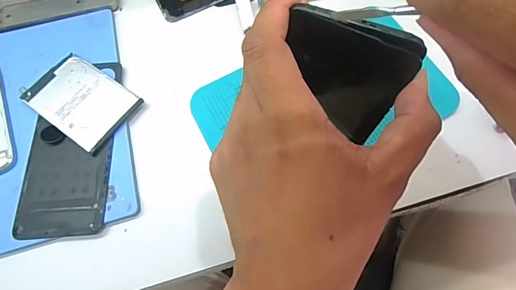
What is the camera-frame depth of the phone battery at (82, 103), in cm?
32.9
